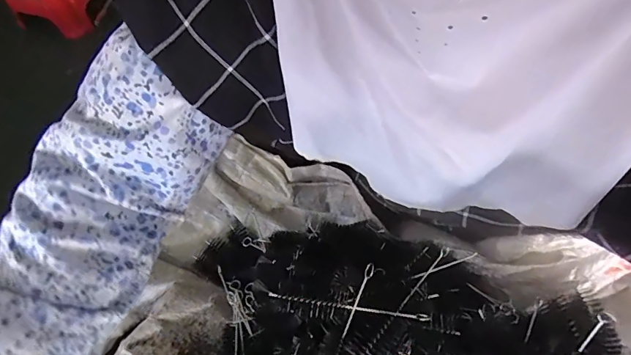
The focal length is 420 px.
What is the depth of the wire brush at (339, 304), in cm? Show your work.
Opposite edges: (267, 295), (431, 319)
Real span across the line of sight ≈ 12.2 cm
Span in the image = sqrt((431 - 267)^2 + (319 - 295)^2) = 166 px
Distance = focal length * real span / span in the image = 420 * 12.2 / 166 = 30.9 cm
